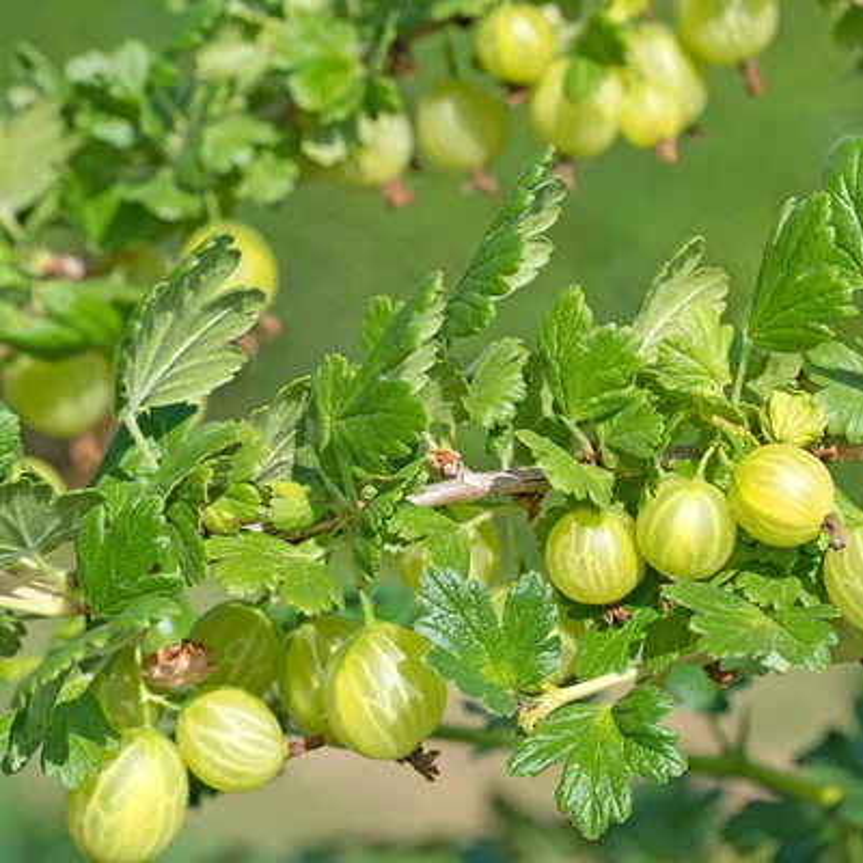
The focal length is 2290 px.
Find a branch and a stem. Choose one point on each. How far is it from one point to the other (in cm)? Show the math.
Branch: at (536, 477), depth ≈ 31.8 cm
Stem: at (570, 695), depth ≈ 31.5 cm
Gap in the image plane ≈ 3.0 cm
Depth gap = 31.8 - 31.5 = 0.3 cm
Total distance = sqrt(gap in the image plane^2 + depth gap^2) = sqrt(3.0^2 + 0.3^2) = 3.0 cm
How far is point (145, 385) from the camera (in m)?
0.329
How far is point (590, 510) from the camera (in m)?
0.316
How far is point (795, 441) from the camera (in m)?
0.315
